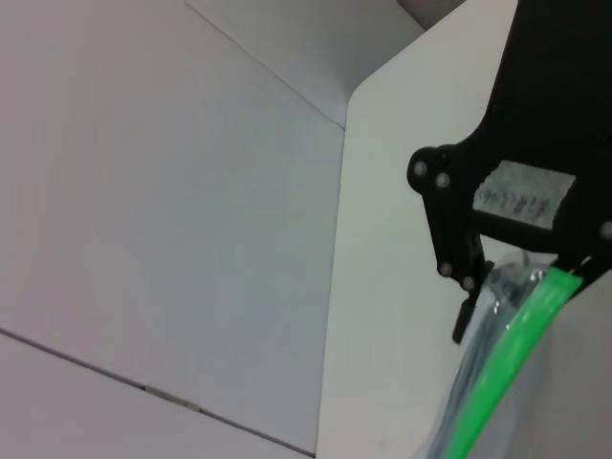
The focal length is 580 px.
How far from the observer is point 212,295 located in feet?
1.560

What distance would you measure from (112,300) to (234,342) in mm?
108

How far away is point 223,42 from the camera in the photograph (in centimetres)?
62.4

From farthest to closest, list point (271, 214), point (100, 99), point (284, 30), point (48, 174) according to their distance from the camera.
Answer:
point (284, 30)
point (271, 214)
point (100, 99)
point (48, 174)

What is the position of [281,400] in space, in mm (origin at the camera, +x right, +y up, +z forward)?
(-15, -139, 481)

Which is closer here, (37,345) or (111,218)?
(37,345)

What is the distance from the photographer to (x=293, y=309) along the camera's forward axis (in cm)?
53.3

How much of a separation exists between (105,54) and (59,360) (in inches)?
10.52

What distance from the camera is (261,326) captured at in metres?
0.499

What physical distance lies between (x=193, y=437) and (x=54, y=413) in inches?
3.92

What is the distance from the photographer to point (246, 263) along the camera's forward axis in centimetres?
51.6

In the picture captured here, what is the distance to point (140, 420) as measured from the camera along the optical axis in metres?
0.391

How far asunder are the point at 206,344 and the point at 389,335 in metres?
0.149

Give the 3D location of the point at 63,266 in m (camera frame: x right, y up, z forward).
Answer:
(-0.159, -0.023, 0.397)

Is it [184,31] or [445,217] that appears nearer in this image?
[445,217]

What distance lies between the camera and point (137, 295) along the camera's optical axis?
16.83 inches

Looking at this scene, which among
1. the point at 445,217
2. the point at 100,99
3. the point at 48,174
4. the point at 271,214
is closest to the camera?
the point at 445,217

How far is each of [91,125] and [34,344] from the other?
0.591ft

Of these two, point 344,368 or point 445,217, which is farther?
point 344,368

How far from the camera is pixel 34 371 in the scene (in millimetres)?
357

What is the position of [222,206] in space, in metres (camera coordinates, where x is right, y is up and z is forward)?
(-0.070, 0.023, 0.523)

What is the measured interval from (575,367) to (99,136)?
1.220ft

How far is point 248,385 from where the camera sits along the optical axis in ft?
1.522
